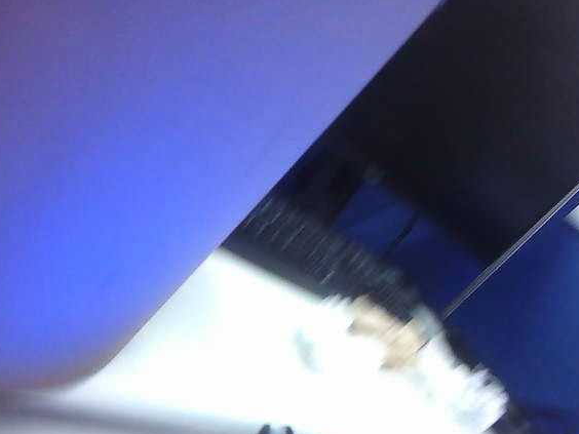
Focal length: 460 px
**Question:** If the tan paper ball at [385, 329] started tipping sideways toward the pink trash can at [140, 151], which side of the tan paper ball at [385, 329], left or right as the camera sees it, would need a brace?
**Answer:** left

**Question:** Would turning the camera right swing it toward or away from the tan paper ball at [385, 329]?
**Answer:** toward

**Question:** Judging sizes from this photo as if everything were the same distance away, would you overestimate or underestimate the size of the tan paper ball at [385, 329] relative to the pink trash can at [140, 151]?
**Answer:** underestimate

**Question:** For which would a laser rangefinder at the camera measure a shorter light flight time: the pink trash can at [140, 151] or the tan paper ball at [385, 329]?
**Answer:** the pink trash can

